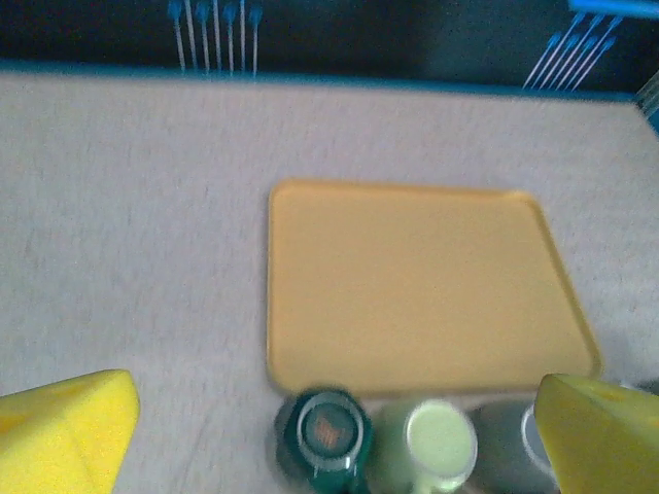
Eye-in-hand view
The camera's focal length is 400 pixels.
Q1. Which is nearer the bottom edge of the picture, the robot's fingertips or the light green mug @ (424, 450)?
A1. the light green mug @ (424, 450)

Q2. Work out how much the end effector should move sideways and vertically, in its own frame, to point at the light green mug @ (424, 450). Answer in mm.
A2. right: 66 mm; down: 191 mm

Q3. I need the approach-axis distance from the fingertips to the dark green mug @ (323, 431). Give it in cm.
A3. about 12.1 cm

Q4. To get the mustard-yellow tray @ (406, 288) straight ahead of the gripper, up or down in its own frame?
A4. down

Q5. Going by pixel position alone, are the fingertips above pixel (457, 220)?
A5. no

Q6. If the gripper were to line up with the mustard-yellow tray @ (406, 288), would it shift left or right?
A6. right

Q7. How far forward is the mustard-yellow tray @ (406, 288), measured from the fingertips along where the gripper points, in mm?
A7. about 331 mm

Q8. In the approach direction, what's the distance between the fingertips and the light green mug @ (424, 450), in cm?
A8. about 12.5 cm

